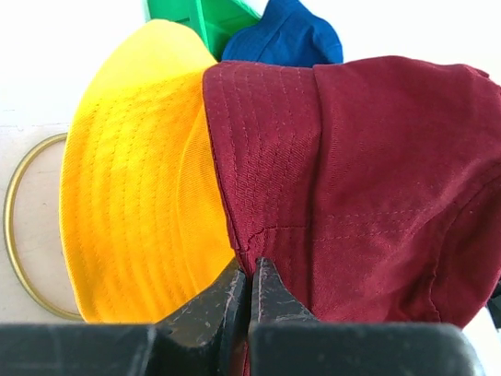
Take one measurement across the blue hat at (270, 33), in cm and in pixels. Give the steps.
Physical size ≈ 15.4 cm
Edges: (235, 33), (336, 33)
Apparent size = 336 − 235 = 101 px
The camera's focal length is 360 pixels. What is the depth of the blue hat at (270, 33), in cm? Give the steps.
Depth = focal length × physical size ÷ apparent size = 360 × 15.4 ÷ 101 = 54.9 cm
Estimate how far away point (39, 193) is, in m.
0.240
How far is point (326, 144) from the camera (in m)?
0.150
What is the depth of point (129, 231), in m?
0.145
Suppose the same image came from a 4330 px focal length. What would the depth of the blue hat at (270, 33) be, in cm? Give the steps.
Depth = focal length × physical size ÷ apparent size = 4330 × 15.4 ÷ 101 = 660.2 cm
